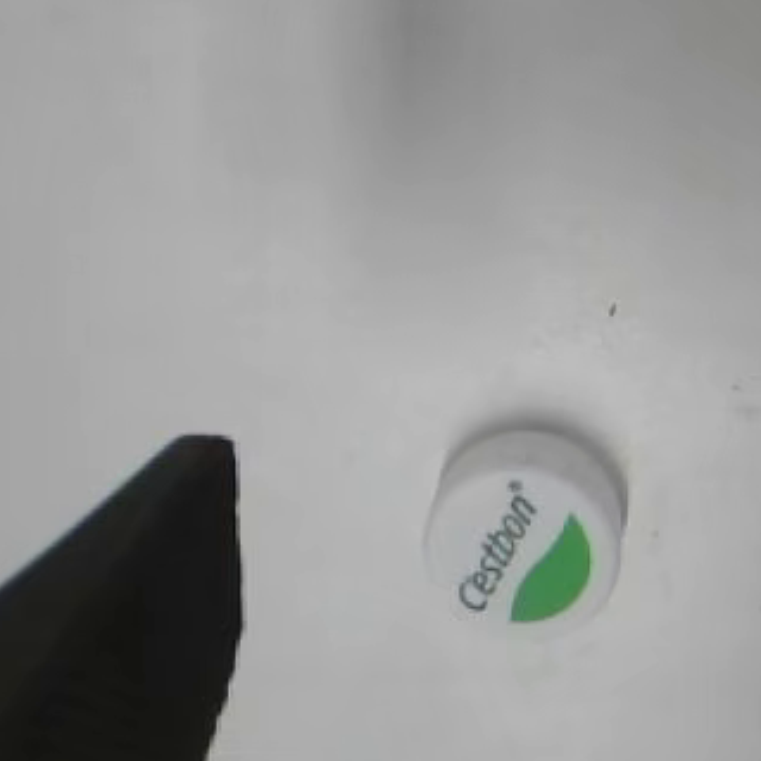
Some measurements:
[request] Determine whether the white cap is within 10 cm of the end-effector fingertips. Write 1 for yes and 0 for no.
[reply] 1
